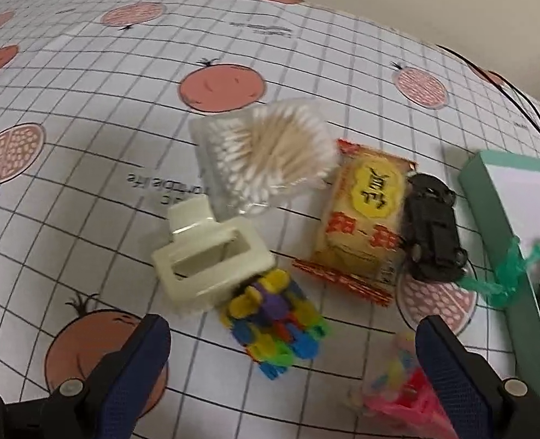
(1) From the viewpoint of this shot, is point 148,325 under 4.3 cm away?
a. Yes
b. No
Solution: b
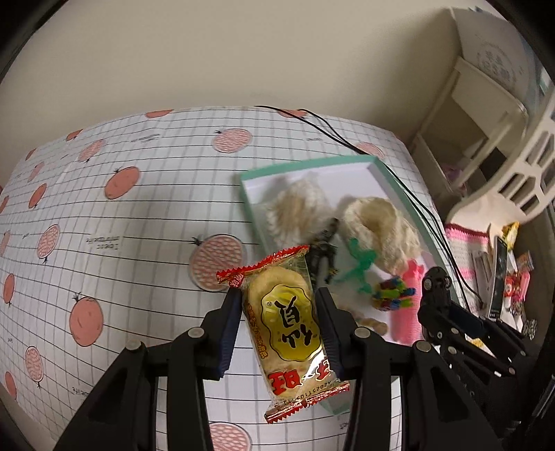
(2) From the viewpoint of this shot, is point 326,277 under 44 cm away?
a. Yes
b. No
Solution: a
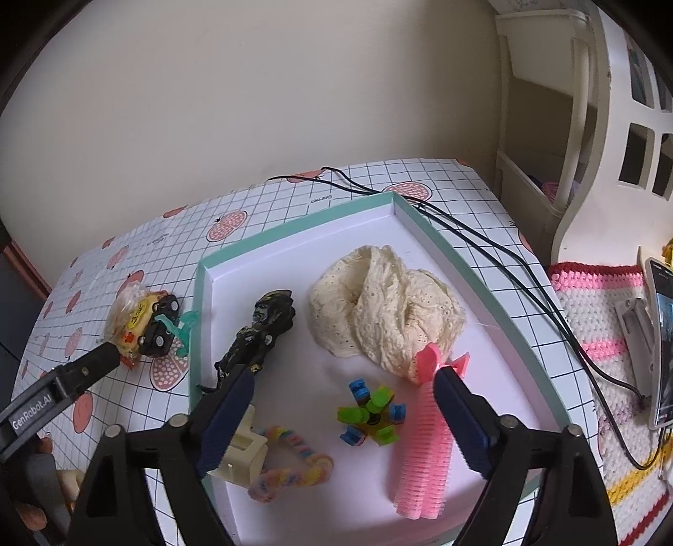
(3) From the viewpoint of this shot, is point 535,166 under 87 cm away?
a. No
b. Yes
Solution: b
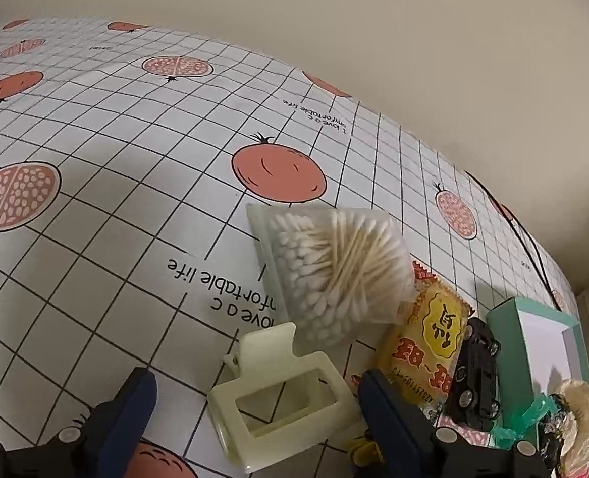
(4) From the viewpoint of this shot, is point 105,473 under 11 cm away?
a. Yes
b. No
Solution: a
